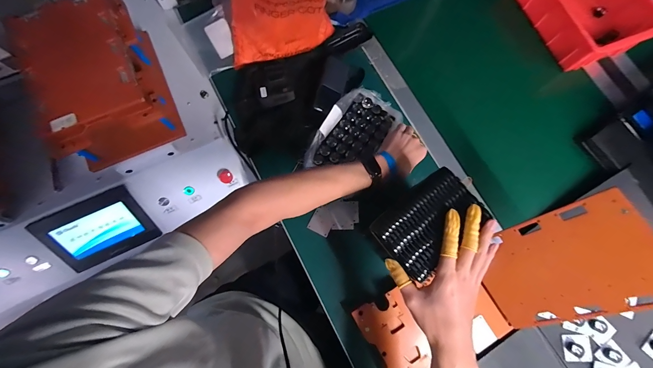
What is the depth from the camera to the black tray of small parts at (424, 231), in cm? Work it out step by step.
Edges: (385, 257), (464, 185)
Actual size parallel to the image plane ≈ 15.0 cm
Size in pixels = √((464 − 385)² + (257 − 185)²) = 107 px
Focal length ≈ 290 px
Distance = focal length × actual size ÷ size in pixels = 290 × 15.0 ÷ 107 = 40.7 cm
